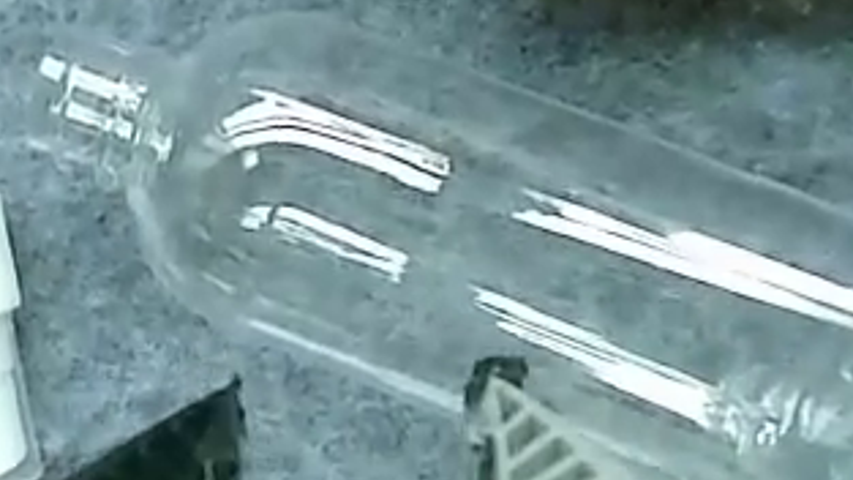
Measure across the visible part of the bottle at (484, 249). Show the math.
Real size: about 4.6 cm
Opposite edges: (424, 401), (545, 100)
Size in pixels = sqrt((545 - 424)^2 + (401 - 100)^2) = 324 px
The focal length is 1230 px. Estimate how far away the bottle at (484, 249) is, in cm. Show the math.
Distance from the camera = focal length * real size / size in pixels = 1230 * 4.6 / 324 = 17.5 cm
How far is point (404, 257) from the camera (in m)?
0.174
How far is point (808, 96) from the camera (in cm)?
16.6
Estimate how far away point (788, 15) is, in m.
0.166
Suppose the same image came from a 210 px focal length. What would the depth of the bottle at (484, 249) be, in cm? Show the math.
Distance from the camera = focal length * real size / size in pixels = 210 * 4.6 / 324 = 3.0 cm
